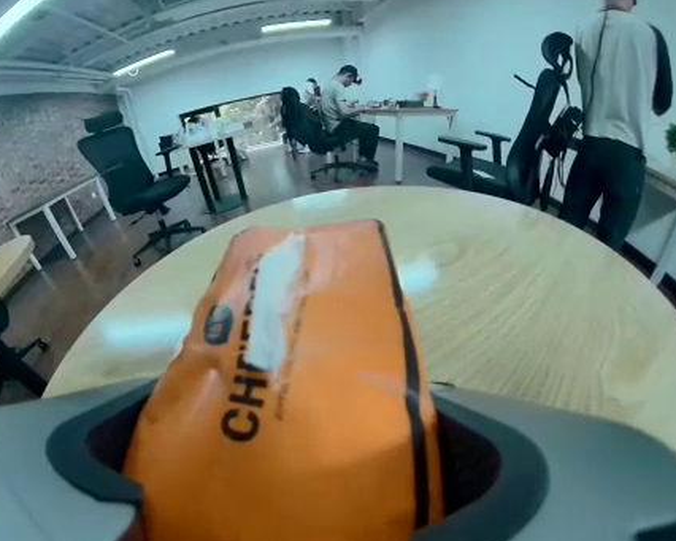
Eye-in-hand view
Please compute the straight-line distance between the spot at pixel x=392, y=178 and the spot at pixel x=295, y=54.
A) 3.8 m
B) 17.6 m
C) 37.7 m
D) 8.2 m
A
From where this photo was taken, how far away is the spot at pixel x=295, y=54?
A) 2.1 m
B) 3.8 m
B
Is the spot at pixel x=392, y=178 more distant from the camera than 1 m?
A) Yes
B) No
A
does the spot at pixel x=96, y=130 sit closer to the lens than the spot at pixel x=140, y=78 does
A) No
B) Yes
B
